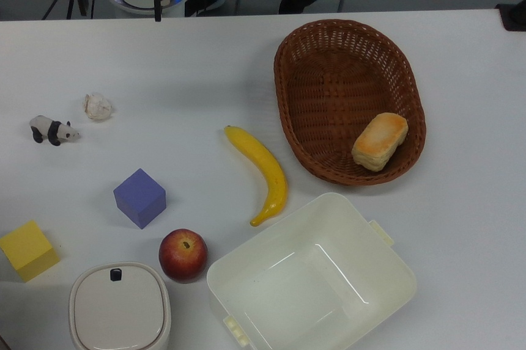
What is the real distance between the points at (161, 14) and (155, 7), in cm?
1.6
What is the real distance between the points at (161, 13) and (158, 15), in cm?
0.5
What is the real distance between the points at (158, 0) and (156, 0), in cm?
0.9
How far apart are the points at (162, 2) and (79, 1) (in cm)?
10.1
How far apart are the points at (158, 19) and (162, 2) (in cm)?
2.6
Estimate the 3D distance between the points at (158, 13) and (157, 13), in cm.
0.6
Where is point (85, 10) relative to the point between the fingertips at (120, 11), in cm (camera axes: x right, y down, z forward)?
-4.3, 0.0, -0.5
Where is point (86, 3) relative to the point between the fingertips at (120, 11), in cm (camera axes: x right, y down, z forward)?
-4.2, -0.9, -0.3
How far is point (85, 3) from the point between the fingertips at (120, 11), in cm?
4.3
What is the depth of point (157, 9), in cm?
65.8
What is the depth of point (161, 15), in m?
0.673
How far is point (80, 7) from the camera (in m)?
0.666
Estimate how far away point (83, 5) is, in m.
0.666
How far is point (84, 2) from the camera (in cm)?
67.0
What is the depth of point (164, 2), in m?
0.656
